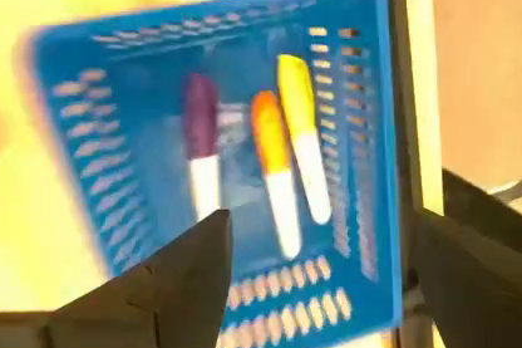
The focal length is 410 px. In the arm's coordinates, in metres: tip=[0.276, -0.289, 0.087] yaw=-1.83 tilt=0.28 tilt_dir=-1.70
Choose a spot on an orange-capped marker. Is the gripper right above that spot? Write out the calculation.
Orange-capped marker: pixel (269, 123)
Going straight down, the gripper lands at: (252, 133)
Offset right in the image ≈ 0.008 m
Offset up in the image ≈ 0.005 m
Image right, in the arm's axes = (cos(yaw), sin(yaw)) = (cos(-1.83), sin(-1.83)) = (-0.256, -0.967)
Image up, in the arm's axes = (-sin(yaw), cos(yaw)) = (0.967, -0.256)
Move = offset right × image right + offset up × image up = 0.008 × (-0.256, -0.967) + 0.005 × (0.967, -0.256) = (0.003, -0.009) m
Goal = tip + move = (0.276, -0.289) + (0.003, -0.009) = (0.279, -0.298) m
Length of the move = √(0.003² + (-0.009)²) = 0.009 m
Lined up (within 0.02 m)? 0.009 < 0.02, so yes
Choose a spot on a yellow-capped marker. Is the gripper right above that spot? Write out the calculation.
Yellow-capped marker: pixel (294, 69)
Going straight down, the gripper lands at: (252, 133)
Offset right in the image ≈ 0.019 m
Offset up in the image ≈ 0.030 m
Image right, in the arm's axes = (cos(yaw), sin(yaw)) = (cos(-1.83), sin(-1.83)) = (-0.256, -0.967)
Image up, in the arm's axes = (-sin(yaw), cos(yaw)) = (0.967, -0.256)
Move = offset right × image right + offset up × image up = 0.019 × (-0.256, -0.967) + 0.030 × (0.967, -0.256) = (0.024, -0.026) m
Goal = tip + move = (0.276, -0.289) + (0.024, -0.026) = (0.300, -0.315) m
Length of the move = √(0.024² + (-0.026)²) = 0.035 m
Lined up (within 0.02 m)? 0.035 ≥ 0.02, so no
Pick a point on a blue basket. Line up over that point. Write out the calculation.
Blue basket: pixel (118, 62)
Going straight down, the gripper lands at: (252, 133)
Offset right in the image ≈ -0.055 m
Offset up in the image ≈ 0.034 m
Image right, in the arm's axes = (cos(yaw), sin(yaw)) = (cos(-1.83), sin(-1.83)) = (-0.256, -0.967)
Image up, in the arm's axes = (-sin(yaw), cos(yaw)) = (0.967, -0.256)
Move = offset right × image right + offset up × image up = -0.055 × (-0.256, -0.967) + 0.034 × (0.967, -0.256) = (0.047, 0.044) m
Goal = tip + move = (0.276, -0.289) + (0.047, 0.044) = (0.323, -0.245) m
Length of the move = √(0.047² + 0.044²) = 0.064 m
Lined up before the move (within 0.02 m)? 0.064 ≥ 0.02, so no
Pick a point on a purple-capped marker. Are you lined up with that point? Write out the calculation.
Purple-capped marker: pixel (201, 89)
Going straight down, the gripper lands at: (252, 133)
Offset right in the image ≈ -0.022 m
Offset up in the image ≈ 0.022 m
Image right, in the arm's axes = (cos(yaw), sin(yaw)) = (cos(-1.83), sin(-1.83)) = (-0.256, -0.967)
Image up, in the arm's axes = (-sin(yaw), cos(yaw)) = (0.967, -0.256)
Move = offset right × image right + offset up × image up = -0.022 × (-0.256, -0.967) + 0.022 × (0.967, -0.256) = (0.027, 0.016) m
Goal = tip + move = (0.276, -0.289) + (0.027, 0.016) = (0.303, -0.273) m
Length of the move = √(0.027² + 0.016²) = 0.031 m
Lined up (within 0.02 m)? 0.031 ≥ 0.02, so no
